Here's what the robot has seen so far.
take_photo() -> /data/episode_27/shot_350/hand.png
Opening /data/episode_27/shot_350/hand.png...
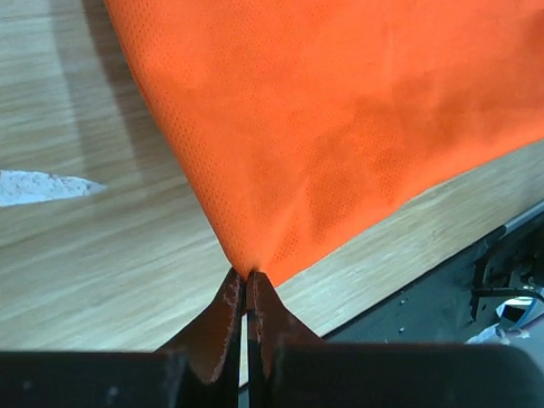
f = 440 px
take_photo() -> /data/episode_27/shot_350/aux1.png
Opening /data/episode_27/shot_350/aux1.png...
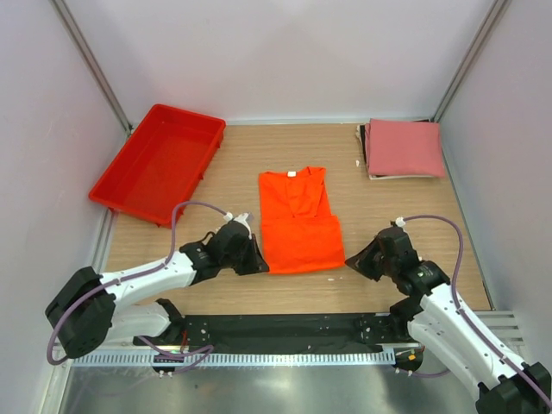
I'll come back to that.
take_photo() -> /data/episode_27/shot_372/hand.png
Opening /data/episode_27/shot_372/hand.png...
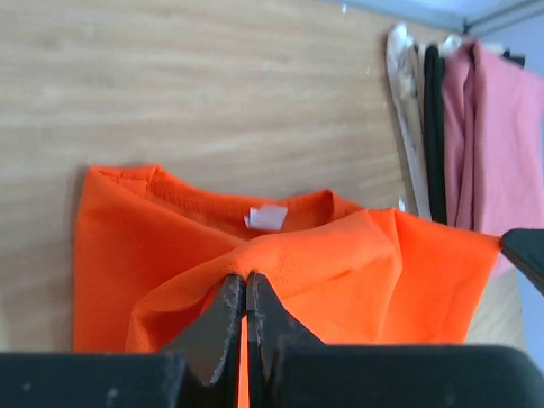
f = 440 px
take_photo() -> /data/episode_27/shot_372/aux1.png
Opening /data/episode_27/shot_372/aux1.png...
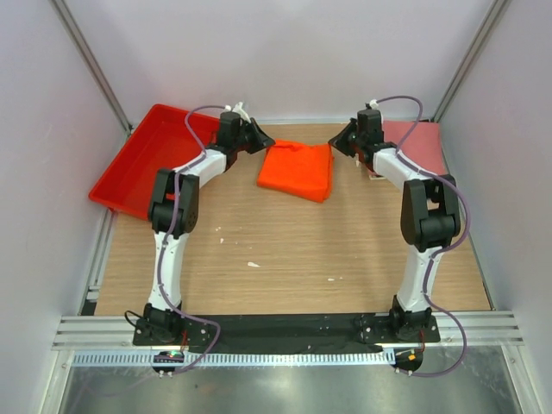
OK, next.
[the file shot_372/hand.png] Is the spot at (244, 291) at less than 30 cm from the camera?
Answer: Yes
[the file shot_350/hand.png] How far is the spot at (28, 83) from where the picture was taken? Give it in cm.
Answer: About 13.7 cm
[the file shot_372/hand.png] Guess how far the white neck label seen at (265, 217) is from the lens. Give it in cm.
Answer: About 26.7 cm
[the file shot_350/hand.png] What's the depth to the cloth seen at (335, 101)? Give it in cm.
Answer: About 19.7 cm
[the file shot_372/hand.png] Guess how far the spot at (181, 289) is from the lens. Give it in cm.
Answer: About 14.8 cm
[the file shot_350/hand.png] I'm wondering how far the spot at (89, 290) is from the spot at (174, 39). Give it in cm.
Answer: About 9.9 cm
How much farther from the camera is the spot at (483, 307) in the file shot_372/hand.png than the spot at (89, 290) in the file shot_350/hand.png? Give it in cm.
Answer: 36.9 cm
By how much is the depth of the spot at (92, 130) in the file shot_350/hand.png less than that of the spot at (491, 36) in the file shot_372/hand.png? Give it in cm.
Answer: 50.0 cm
